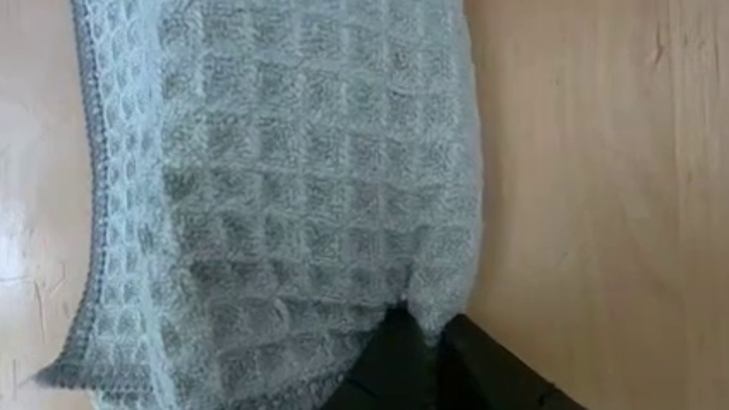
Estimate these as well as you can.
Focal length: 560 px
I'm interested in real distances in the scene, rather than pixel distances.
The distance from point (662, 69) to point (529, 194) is 2.7 centimeters.
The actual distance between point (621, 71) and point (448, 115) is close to 2.8 centimeters.
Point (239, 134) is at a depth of 9.0 centimeters.
